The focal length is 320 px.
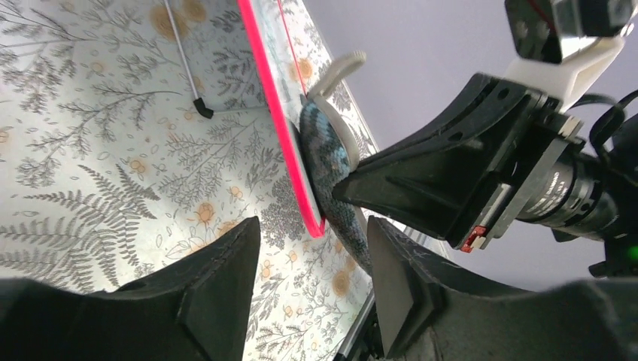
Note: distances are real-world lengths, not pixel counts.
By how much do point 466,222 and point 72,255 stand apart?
0.302 m

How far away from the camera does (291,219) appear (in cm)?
43.7

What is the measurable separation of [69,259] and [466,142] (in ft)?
1.018

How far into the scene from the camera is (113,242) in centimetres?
28.4

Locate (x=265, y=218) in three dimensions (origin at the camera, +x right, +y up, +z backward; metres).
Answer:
(-0.070, -0.043, -0.407)

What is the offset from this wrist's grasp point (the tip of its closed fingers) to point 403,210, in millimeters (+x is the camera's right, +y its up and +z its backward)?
(56, 1, -60)

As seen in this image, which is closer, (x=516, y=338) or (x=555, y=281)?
(x=516, y=338)

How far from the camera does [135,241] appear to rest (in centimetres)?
29.7

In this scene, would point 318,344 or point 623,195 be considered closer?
point 623,195

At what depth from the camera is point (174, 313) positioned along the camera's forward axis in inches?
2.41

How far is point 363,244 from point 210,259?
5.20 inches

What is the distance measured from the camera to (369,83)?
2.006 ft

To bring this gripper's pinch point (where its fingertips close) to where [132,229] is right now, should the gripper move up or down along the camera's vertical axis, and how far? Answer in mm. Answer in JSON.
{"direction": "down", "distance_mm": 23}

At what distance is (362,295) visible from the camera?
52.4 centimetres

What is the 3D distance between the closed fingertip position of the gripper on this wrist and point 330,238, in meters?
0.344

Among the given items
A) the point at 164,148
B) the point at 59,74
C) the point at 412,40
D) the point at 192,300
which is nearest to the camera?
the point at 192,300

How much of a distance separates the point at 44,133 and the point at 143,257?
13.1cm

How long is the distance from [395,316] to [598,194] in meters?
0.184

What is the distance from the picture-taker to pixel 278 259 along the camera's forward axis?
1.353 ft

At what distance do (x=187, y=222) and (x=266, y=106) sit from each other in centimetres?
18.6

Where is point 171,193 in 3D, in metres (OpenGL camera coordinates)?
(-0.152, -0.010, -0.327)

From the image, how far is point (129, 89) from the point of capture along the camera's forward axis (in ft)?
1.022

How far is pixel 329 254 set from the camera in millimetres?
480

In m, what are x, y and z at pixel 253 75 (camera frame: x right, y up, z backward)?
(-0.088, 0.142, -0.424)

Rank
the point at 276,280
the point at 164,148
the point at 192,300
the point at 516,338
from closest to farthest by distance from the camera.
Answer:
the point at 516,338, the point at 192,300, the point at 164,148, the point at 276,280

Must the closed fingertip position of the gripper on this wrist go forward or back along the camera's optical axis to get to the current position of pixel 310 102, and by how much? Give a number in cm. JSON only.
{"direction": "forward", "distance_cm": 4.5}

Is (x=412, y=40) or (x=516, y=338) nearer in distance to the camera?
(x=516, y=338)
